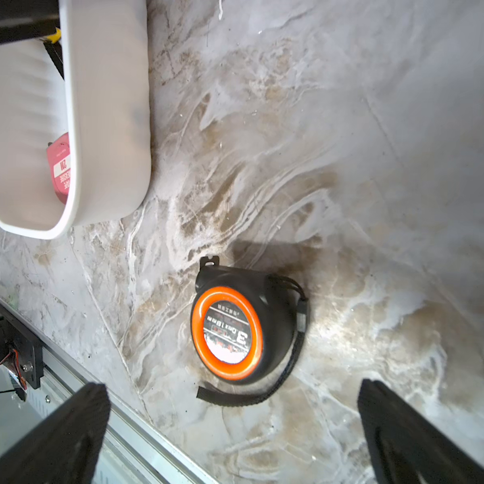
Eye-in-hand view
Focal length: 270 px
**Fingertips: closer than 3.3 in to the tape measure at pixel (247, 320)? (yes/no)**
yes

